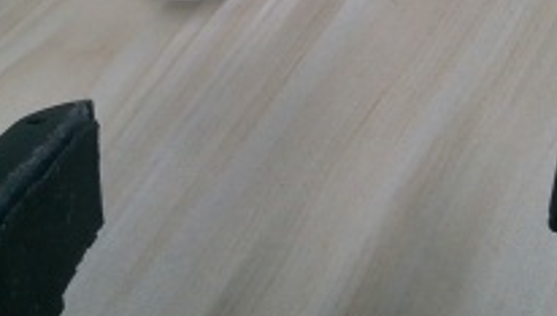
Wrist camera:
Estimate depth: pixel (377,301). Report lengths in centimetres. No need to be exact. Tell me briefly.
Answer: In this image, the depth of pixel (377,301) is roughly 14 cm.
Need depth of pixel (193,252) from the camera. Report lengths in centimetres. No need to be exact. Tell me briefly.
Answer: From the lens, pixel (193,252) is about 15 cm away.
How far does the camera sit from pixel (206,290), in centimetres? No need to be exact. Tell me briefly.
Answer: The camera is separated from pixel (206,290) by 14 cm.
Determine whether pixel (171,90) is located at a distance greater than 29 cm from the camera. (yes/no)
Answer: No
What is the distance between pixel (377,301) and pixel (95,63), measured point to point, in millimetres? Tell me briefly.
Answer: The distance separating pixel (377,301) and pixel (95,63) is roughly 102 mm.
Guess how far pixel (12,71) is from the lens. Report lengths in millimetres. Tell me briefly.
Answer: From the lens, pixel (12,71) is about 170 mm away.
